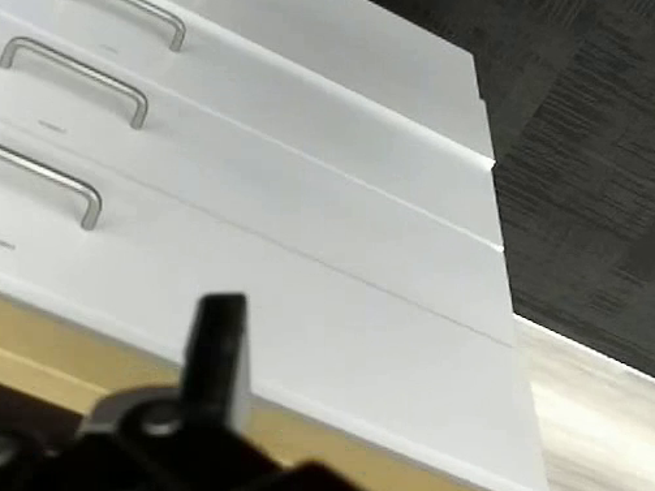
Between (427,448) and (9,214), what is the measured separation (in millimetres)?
291

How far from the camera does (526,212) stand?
4.808 feet

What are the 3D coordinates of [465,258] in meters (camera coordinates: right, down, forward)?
(0.116, 0.011, 0.807)

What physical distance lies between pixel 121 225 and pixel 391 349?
20.0 cm

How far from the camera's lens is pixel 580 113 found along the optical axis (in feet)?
4.488

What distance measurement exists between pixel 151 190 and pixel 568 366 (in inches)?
44.93

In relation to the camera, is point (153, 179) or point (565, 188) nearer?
point (153, 179)

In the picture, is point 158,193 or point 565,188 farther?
point 565,188

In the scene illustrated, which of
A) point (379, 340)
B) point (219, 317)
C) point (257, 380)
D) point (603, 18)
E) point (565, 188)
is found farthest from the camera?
point (565, 188)

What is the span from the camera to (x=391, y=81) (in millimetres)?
1014

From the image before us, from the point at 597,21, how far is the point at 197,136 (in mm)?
750

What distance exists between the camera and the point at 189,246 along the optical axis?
24.81 inches

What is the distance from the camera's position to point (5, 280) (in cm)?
52.8

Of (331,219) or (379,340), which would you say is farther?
(331,219)

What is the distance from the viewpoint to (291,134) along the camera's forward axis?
2.687 feet

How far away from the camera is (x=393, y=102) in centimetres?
97.6

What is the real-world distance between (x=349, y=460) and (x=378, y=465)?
0.020 meters

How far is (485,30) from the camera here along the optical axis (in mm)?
1302

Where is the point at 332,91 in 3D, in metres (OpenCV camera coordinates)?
(0.005, -0.149, 0.925)

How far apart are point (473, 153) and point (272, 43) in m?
0.232

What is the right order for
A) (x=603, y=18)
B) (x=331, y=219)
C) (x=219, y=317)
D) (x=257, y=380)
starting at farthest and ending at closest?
(x=603, y=18) > (x=331, y=219) > (x=257, y=380) > (x=219, y=317)

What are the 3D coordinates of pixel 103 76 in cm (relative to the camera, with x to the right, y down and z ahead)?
(-16.1, -12.2, 68.7)

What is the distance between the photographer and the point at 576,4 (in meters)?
1.277
